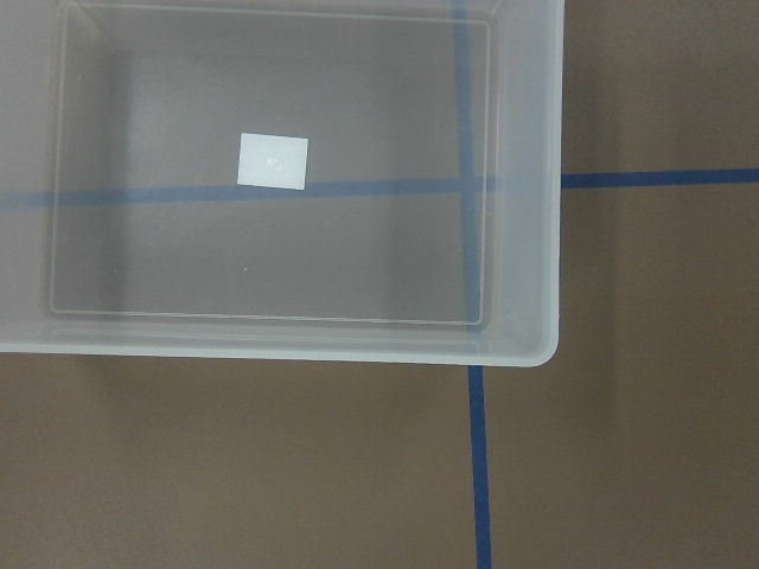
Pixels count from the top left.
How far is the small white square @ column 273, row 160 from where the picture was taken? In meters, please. 0.374
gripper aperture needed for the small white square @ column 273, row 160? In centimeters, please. 4.5
